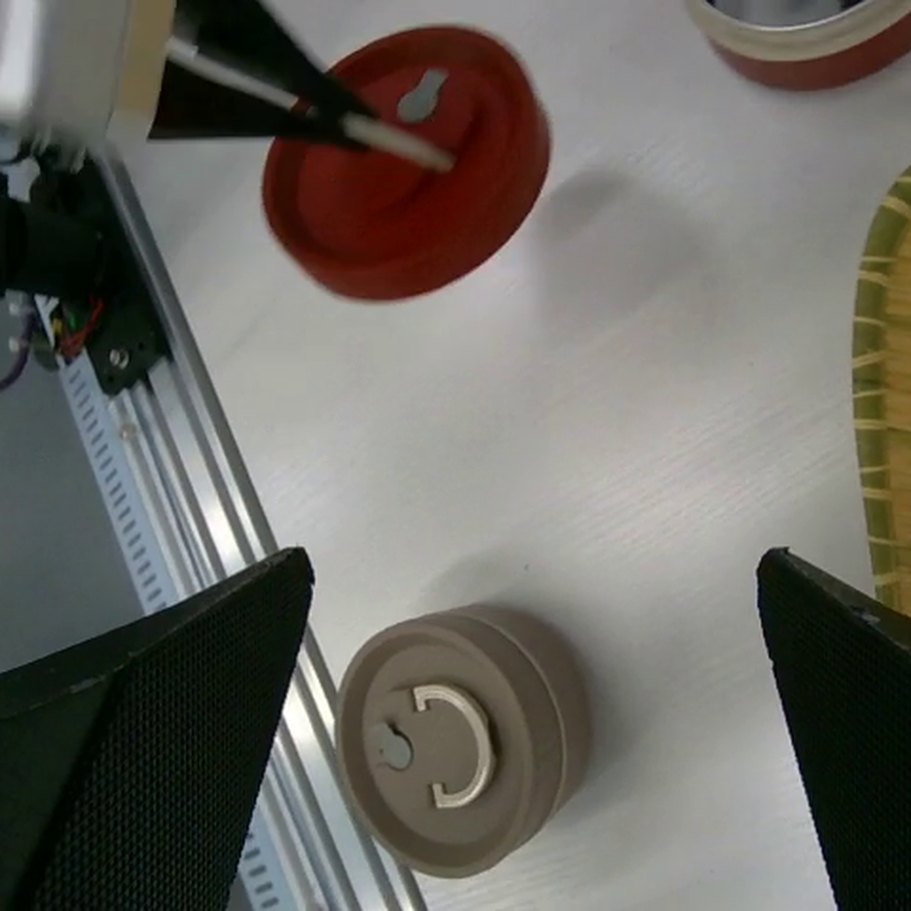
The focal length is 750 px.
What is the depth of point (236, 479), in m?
0.489
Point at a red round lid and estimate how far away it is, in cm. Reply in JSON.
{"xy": [382, 228], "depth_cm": 27.1}
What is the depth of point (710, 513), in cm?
34.1
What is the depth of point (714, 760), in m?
0.341
